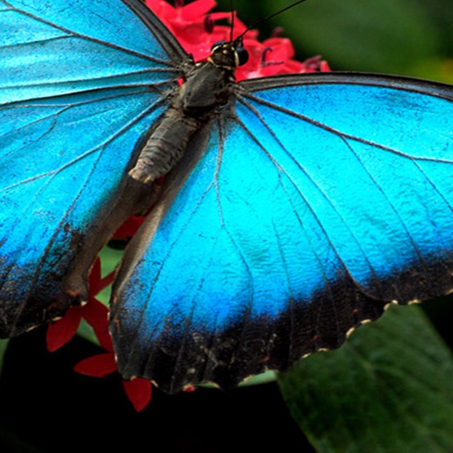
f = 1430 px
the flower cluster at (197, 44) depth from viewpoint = 8.4 in
